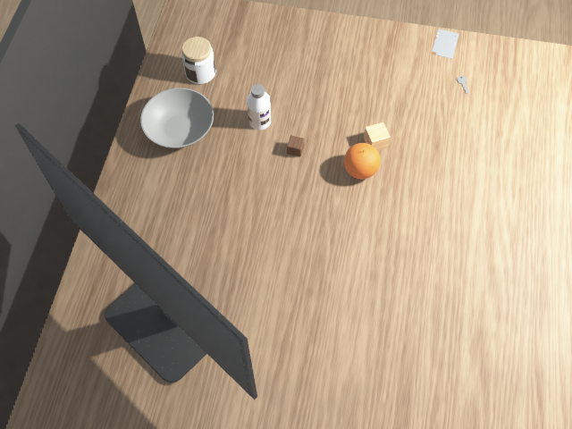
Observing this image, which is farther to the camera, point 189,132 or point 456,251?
point 189,132

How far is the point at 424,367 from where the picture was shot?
4.675 feet

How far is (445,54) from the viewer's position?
71.03 inches

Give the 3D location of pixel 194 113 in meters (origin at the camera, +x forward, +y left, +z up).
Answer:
(1.716, 0.219, 0.241)

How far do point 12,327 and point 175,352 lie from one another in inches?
16.82

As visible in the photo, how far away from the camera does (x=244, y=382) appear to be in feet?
4.06

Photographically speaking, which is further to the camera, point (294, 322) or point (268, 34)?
point (268, 34)

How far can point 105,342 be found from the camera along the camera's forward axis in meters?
1.46

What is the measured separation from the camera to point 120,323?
146.4 centimetres

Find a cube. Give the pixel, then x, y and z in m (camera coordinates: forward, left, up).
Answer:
[295,146], at (1.639, -0.021, 0.156)

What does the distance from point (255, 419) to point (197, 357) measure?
169 millimetres

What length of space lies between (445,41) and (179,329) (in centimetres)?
98.7

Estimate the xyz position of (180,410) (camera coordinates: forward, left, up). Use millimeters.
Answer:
(1390, 205, -380)

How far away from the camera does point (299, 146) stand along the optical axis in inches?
64.52

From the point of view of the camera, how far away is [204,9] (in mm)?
1885

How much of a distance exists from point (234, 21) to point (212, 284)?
2.418ft

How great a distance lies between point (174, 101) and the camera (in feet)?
5.63

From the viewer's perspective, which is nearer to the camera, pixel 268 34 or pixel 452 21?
pixel 268 34

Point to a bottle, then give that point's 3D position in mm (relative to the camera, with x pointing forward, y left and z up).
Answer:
(258, 107), at (1627, 62, 242)
